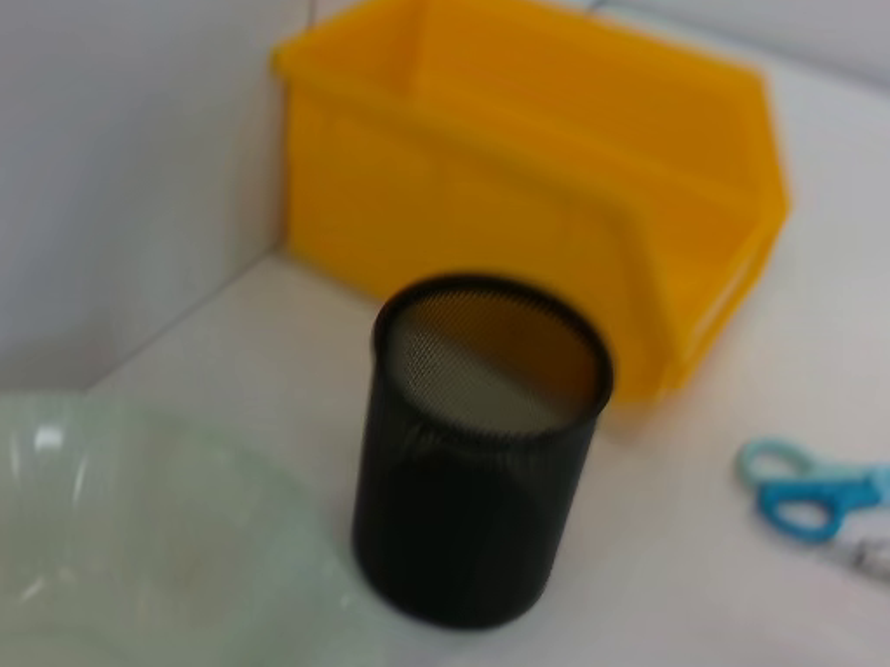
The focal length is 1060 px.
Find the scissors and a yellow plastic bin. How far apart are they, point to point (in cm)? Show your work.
Scissors: pixel (838, 488), depth: about 45.5 cm
Yellow plastic bin: pixel (659, 187), depth: about 54.5 cm
Offset across the image: about 14.2 cm
Depth offset = 54.5 - 45.5 = 9.0 cm
Distance = sqrt(offset across the image^2 + depth offset^2) = sqrt(14.2^2 + 9.0^2) = 16.8 cm
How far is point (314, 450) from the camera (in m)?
0.463
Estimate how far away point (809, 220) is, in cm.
63.0
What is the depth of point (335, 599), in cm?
35.5
